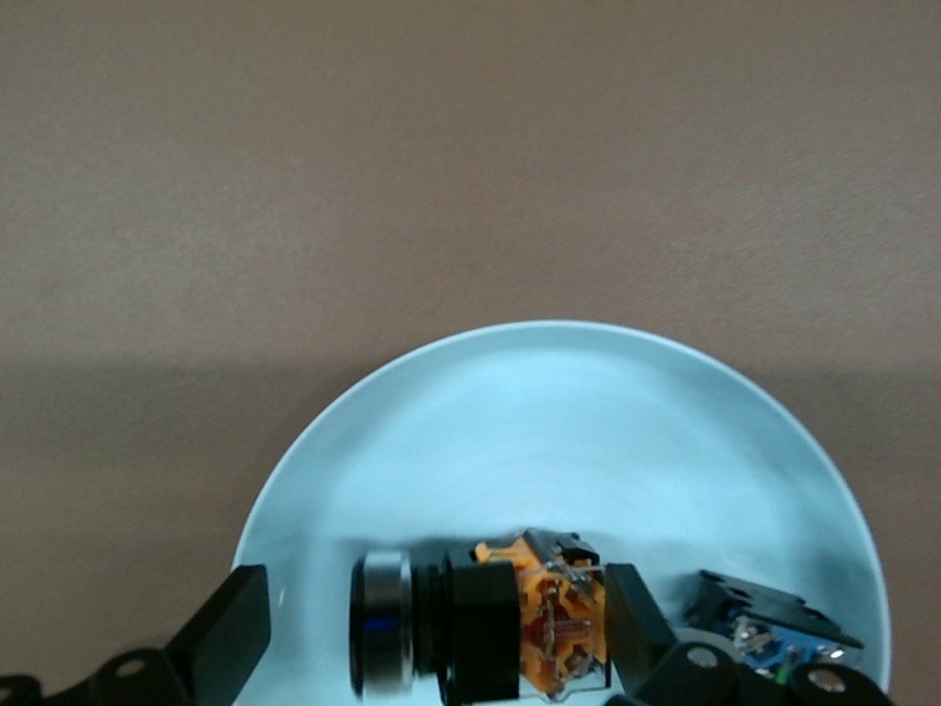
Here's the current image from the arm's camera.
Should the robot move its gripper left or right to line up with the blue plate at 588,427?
right
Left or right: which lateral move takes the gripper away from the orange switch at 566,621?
left
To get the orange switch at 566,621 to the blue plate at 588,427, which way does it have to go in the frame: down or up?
up
